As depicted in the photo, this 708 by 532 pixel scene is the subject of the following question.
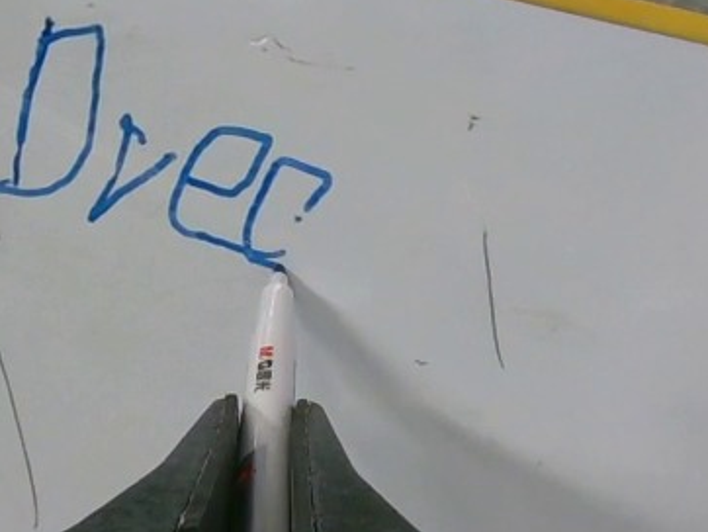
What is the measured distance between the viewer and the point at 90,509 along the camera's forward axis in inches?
8.40

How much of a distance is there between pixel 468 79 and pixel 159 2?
0.256 ft

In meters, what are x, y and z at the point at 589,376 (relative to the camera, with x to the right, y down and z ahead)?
(0.057, 0.027, 0.189)

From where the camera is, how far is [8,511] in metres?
0.217

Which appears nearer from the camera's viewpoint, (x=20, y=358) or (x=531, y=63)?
(x=531, y=63)

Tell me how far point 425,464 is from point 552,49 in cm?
10.5

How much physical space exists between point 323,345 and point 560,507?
0.237ft

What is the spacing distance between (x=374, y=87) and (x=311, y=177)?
2.6cm

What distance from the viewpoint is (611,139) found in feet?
0.597

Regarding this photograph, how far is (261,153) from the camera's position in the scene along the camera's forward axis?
0.193 meters

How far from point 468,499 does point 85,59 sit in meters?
0.150

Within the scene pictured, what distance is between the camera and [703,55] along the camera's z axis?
177mm

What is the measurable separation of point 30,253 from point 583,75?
0.148 metres

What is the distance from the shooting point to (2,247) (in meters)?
0.206

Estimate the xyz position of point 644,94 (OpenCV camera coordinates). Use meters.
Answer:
(0.065, -0.038, 0.180)

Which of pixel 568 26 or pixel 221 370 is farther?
pixel 221 370

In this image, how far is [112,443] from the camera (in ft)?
0.687

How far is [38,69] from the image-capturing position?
19.8 centimetres

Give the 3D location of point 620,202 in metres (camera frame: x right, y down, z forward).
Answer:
(0.061, -0.014, 0.183)

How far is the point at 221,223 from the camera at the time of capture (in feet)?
0.646

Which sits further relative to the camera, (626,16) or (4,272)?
(4,272)
